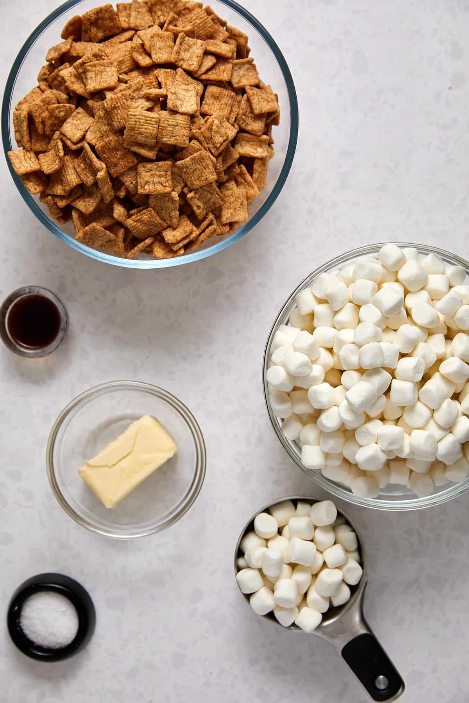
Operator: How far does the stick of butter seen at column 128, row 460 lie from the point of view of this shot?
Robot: Roughly 54.3 cm
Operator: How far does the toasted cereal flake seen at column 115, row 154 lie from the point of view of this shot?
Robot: Roughly 49.2 cm
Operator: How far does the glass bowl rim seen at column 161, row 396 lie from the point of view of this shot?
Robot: Roughly 56.0 cm
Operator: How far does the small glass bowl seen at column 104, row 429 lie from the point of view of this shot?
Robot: Roughly 57.5 cm
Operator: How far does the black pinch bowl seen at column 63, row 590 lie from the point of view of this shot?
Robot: Roughly 55.1 cm
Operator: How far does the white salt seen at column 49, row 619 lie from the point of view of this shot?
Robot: Roughly 55.3 cm
